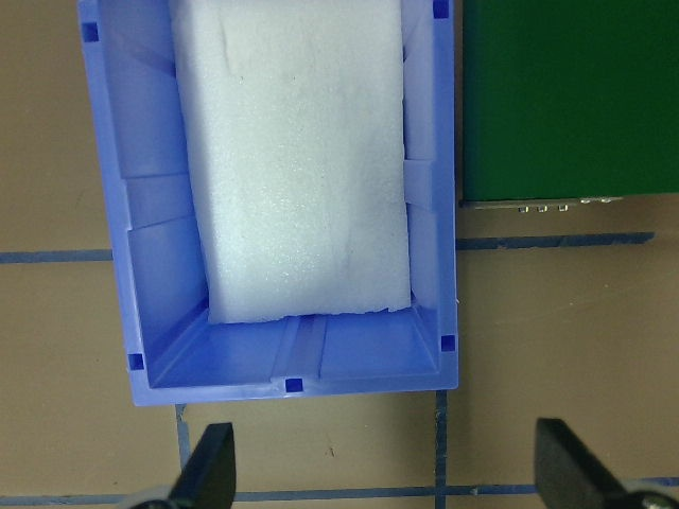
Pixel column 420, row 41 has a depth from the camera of 31 cm.
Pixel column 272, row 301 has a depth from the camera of 41 cm.
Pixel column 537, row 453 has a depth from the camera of 14 cm.
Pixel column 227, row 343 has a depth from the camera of 38 cm.
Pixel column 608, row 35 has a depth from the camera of 33 cm.
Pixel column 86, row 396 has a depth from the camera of 46 cm.
